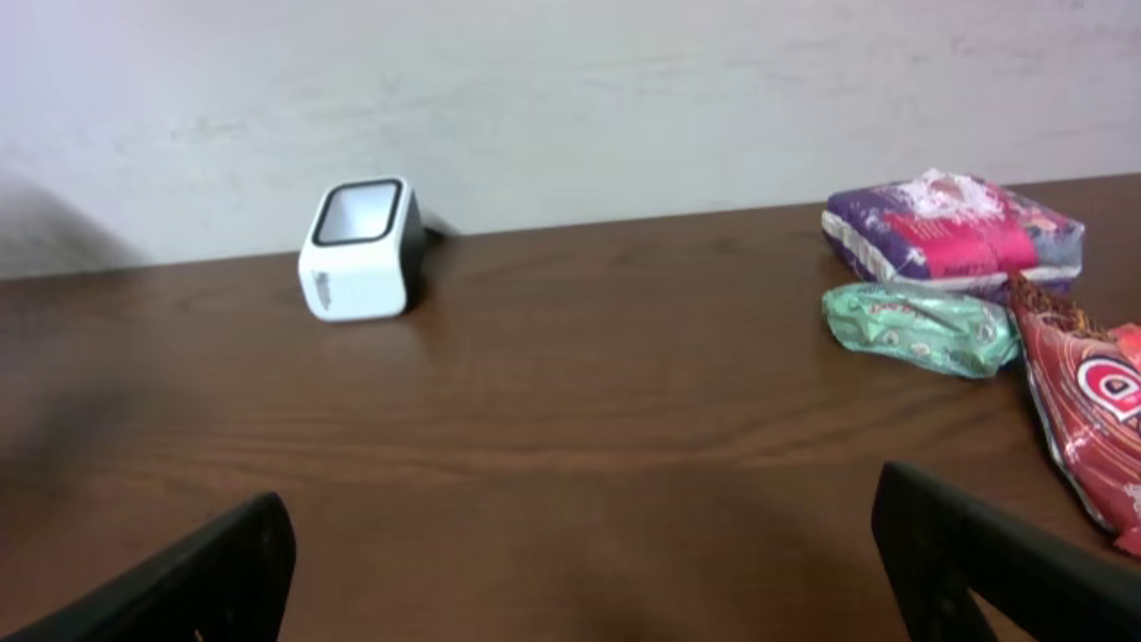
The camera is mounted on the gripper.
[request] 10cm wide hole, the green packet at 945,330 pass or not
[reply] Yep
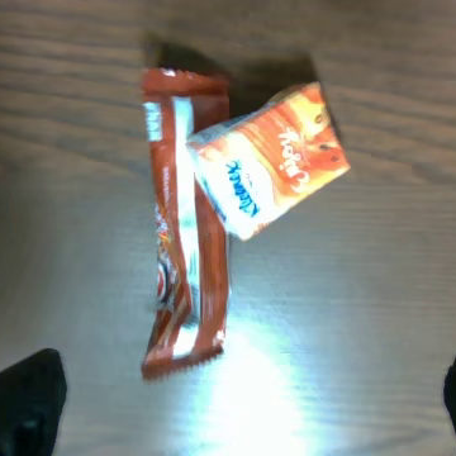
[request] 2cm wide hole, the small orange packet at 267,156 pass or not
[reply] Nope
